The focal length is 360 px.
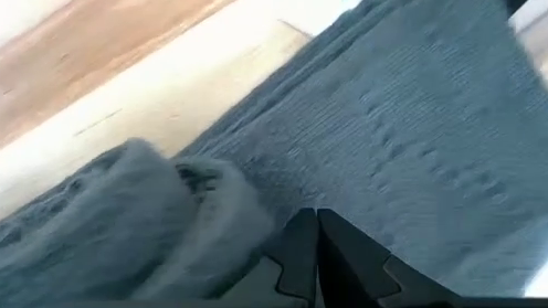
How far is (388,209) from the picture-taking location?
13.1 cm

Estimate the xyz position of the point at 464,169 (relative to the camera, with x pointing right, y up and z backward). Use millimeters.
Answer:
(74, -6, -136)

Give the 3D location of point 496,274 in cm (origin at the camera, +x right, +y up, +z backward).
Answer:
(8.6, -4.6, -13.3)

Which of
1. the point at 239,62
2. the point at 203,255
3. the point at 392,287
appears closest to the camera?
the point at 392,287

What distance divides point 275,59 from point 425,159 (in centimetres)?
6.8

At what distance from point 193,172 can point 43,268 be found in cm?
5.0

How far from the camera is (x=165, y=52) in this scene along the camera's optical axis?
0.402ft

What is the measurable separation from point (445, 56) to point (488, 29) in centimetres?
2.0

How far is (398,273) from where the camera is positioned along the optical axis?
2.54 inches

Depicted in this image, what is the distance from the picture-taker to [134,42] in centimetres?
12.0

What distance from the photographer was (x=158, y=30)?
122mm

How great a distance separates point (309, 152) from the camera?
131mm

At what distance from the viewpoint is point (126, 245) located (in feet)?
0.346

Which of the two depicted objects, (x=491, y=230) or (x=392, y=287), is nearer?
(x=392, y=287)

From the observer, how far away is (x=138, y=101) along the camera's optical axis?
0.395ft

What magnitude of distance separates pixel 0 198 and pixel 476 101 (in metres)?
0.168

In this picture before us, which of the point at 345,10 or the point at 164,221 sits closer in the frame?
the point at 164,221

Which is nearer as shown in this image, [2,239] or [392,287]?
[392,287]

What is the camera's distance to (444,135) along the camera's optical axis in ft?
0.447

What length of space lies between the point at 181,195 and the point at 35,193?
45 mm

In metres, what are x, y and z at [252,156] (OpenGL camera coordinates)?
(-0.008, -0.001, -0.129)

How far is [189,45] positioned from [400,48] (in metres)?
0.079

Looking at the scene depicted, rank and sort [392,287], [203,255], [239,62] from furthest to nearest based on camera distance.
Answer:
[239,62] > [203,255] > [392,287]
